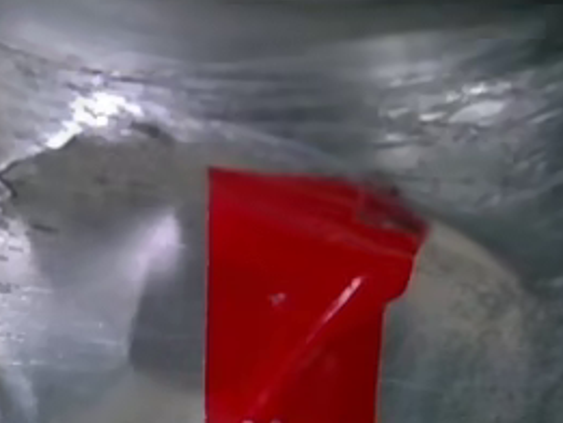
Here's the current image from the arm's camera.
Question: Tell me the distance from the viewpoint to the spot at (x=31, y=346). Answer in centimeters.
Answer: I'd say 5.8cm.

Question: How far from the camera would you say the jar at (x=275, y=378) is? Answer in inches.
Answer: It's roughly 2.2in from the lens.

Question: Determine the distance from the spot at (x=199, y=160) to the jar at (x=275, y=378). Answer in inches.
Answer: About 0.6in, straight-line.

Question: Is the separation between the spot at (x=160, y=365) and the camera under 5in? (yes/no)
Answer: Yes

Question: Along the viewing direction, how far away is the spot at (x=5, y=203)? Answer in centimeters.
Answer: Roughly 5.6cm from the viewpoint.

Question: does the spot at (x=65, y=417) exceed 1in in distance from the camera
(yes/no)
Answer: Yes

